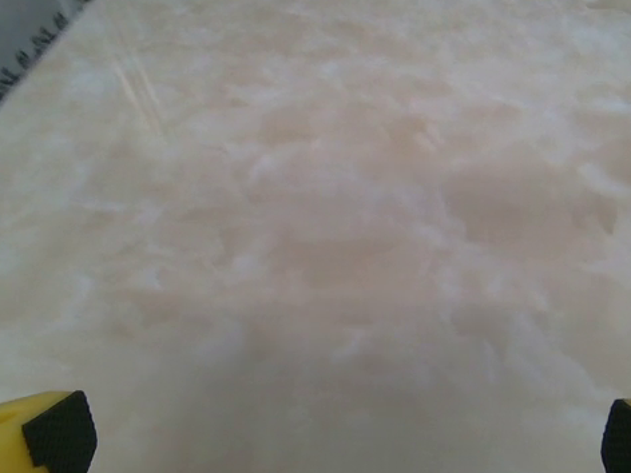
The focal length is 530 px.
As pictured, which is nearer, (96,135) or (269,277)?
(269,277)

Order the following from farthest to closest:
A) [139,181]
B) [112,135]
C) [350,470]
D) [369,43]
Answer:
[369,43] → [112,135] → [139,181] → [350,470]

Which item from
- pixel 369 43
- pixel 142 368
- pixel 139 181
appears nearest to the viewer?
pixel 142 368

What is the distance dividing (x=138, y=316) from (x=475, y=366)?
13.1 centimetres

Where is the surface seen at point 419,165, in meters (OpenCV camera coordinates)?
(0.049, -0.034, 0.247)

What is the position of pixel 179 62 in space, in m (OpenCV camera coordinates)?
(-0.084, -0.108, 0.327)

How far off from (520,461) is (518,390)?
0.02m

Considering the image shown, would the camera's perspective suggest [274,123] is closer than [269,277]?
No

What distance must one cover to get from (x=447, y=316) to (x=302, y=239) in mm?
69

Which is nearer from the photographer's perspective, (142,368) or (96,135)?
(142,368)

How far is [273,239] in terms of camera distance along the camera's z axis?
230 millimetres

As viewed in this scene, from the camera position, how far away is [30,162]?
0.926ft

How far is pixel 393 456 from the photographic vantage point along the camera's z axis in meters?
0.17

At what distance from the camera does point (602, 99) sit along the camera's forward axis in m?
0.26

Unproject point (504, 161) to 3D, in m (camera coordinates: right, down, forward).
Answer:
(0.089, -0.035, 0.242)

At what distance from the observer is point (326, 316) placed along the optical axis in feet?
0.66

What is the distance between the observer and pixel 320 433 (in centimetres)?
17.5

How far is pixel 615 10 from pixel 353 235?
23.3 cm

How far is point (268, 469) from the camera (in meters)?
0.17

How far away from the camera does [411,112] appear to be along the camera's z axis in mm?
271

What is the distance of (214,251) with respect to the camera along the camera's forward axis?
0.752ft

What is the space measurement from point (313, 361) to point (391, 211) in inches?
3.02

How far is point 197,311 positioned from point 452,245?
4.20 inches
